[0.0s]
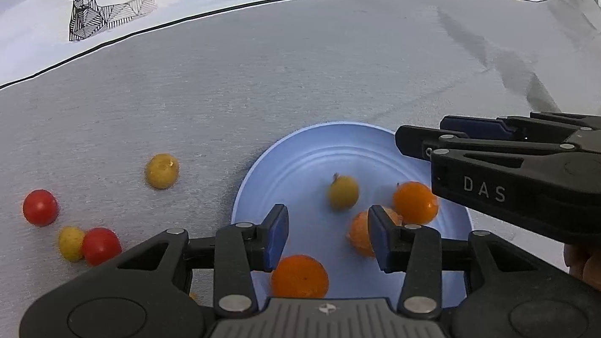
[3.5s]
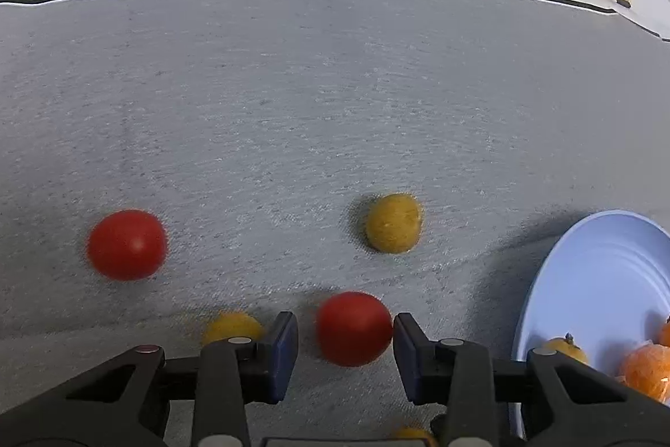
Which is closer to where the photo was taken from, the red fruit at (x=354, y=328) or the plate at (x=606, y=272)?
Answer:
The red fruit.
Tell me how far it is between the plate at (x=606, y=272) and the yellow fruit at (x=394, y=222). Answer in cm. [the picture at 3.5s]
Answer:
Roughly 14.3 cm.
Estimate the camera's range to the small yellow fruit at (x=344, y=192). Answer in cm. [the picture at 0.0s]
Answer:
Roughly 25.6 cm.
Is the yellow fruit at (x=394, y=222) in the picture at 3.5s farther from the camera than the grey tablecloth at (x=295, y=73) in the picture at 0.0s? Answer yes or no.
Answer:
No.
